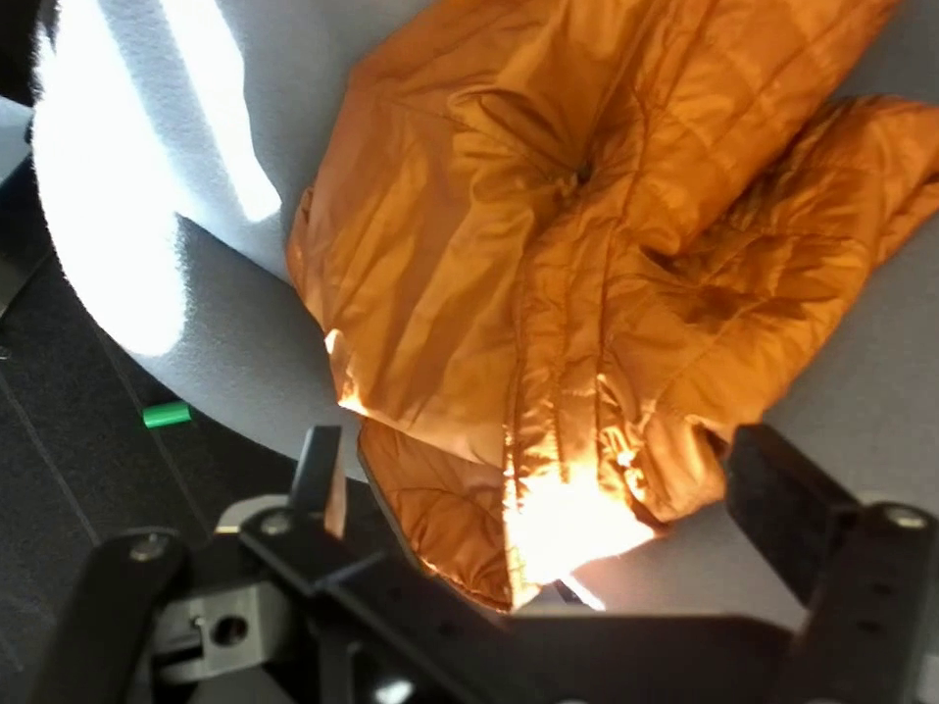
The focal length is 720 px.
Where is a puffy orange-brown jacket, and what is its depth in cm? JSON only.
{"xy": [604, 217], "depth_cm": 41.3}
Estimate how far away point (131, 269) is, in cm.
58.9
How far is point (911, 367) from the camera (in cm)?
42.8
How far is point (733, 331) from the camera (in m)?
0.376
